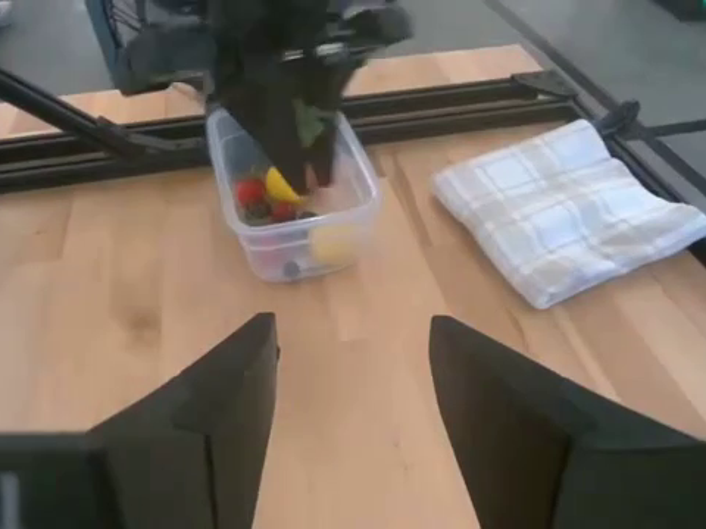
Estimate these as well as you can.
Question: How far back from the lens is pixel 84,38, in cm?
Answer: 227.3 cm

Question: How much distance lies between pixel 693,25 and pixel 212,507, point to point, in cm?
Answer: 350.9 cm

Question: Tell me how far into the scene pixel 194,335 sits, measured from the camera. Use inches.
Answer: 14.9 in

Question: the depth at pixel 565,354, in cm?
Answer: 38.1 cm

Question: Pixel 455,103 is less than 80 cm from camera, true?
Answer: yes

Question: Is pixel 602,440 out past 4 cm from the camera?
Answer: yes

